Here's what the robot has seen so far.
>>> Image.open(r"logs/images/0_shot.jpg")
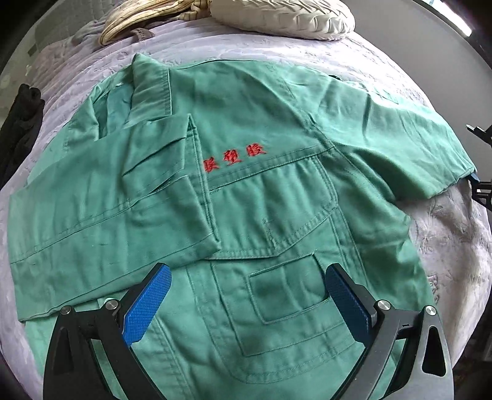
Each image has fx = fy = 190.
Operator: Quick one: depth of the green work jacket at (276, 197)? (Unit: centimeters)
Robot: 18.5 centimetres
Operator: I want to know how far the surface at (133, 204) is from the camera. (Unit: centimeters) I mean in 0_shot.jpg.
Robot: 19.3 centimetres
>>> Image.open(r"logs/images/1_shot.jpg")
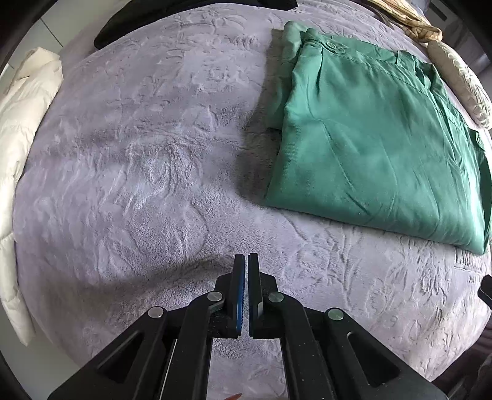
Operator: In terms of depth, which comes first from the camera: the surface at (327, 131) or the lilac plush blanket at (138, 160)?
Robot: the surface at (327, 131)
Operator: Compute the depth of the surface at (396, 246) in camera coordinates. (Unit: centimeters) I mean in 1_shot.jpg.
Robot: 39.1 centimetres
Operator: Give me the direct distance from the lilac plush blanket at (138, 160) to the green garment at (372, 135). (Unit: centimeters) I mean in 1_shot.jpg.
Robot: 59.4 centimetres
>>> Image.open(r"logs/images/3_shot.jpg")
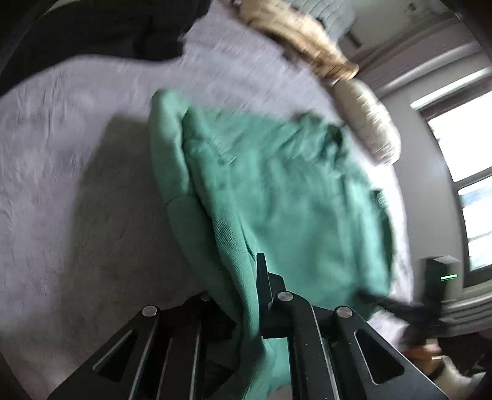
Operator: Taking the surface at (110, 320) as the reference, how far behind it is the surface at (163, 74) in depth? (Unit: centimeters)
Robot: 6.6 centimetres
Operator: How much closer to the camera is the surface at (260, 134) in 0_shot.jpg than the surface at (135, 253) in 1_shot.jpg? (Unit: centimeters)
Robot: 17.3 centimetres
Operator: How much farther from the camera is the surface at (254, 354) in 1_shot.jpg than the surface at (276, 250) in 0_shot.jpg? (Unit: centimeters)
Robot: 20.3 centimetres
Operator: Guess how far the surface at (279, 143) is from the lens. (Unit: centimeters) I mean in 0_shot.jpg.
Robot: 20.9 centimetres
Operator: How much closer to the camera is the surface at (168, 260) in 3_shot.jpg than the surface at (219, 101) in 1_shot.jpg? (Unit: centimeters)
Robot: 32.0 centimetres
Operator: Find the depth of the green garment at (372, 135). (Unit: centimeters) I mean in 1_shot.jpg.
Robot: 36.7 centimetres
